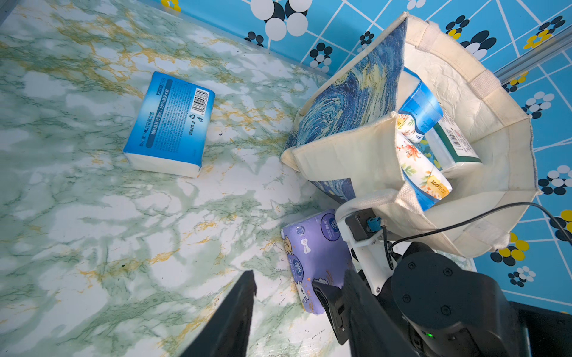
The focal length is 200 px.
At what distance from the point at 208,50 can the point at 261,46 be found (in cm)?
14.5

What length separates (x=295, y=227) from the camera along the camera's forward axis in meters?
0.34

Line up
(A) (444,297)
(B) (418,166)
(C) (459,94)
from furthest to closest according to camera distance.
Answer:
(C) (459,94) → (B) (418,166) → (A) (444,297)

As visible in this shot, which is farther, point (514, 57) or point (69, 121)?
point (514, 57)

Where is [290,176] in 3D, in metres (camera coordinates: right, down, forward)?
(-0.009, 0.018, 0.436)

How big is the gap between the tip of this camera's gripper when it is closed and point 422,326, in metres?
0.12

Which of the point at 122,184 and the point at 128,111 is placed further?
the point at 128,111

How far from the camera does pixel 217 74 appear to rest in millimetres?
436

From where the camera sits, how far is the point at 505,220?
0.27 metres

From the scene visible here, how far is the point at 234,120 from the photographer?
0.42 meters

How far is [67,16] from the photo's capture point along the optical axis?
0.34 meters

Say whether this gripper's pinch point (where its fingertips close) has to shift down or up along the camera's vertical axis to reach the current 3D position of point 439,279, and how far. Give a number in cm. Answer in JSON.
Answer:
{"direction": "down", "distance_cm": 3.6}

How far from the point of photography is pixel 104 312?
246mm

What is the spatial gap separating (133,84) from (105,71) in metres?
0.04

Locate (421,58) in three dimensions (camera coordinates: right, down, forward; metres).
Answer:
(0.202, -0.164, 0.322)

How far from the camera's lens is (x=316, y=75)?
0.59 meters

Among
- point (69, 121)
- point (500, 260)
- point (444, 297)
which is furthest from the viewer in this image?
point (500, 260)

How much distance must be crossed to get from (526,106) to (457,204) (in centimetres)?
58.0

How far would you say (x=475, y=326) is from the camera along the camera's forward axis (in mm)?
134

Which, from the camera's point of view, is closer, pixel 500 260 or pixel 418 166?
pixel 418 166

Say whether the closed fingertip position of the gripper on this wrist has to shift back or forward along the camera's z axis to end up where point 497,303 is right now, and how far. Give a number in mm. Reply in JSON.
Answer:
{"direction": "forward", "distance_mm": 43}

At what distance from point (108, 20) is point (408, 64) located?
1.761ft

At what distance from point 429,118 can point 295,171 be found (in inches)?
10.19

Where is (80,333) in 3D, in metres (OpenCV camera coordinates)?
(-0.249, 0.180, 0.232)

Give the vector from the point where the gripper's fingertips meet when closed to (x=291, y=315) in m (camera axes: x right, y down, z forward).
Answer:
(-0.006, 0.186, 0.247)

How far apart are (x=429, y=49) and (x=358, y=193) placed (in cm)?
24.6

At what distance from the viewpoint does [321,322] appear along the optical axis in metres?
0.36
